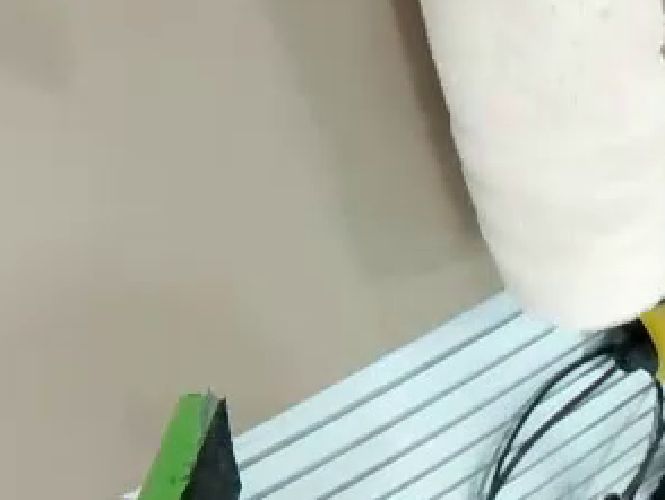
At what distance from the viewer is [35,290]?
0.839ft

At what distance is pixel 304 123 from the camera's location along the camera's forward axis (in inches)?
10.80

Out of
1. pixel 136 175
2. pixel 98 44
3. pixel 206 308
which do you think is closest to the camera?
pixel 98 44

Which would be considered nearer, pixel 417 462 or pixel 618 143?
pixel 618 143

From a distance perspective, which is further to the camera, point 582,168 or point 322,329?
point 322,329

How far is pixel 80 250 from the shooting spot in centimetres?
25.7

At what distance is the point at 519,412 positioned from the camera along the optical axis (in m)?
0.592

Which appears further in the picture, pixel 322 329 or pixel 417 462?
pixel 417 462

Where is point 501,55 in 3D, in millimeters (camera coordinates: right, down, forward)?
(49, -57, 233)

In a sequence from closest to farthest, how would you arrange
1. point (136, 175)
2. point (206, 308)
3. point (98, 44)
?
point (98, 44) → point (136, 175) → point (206, 308)

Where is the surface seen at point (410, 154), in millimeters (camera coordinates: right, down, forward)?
(28, -35, 297)

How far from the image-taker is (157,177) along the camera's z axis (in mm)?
260

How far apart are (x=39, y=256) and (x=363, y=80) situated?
12.3 centimetres

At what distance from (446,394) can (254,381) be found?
27.3 cm

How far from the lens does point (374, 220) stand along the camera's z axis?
0.986ft

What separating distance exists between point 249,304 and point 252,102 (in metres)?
0.073

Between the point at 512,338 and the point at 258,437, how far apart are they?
0.189 meters

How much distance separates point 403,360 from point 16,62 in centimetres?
35.2

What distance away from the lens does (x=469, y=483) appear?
0.599 meters

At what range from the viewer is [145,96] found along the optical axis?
0.247m

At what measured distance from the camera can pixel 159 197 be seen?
26.3 cm

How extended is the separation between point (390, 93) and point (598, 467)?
19.71 inches

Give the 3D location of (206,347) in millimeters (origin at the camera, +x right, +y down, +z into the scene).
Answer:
(-45, 35, 291)
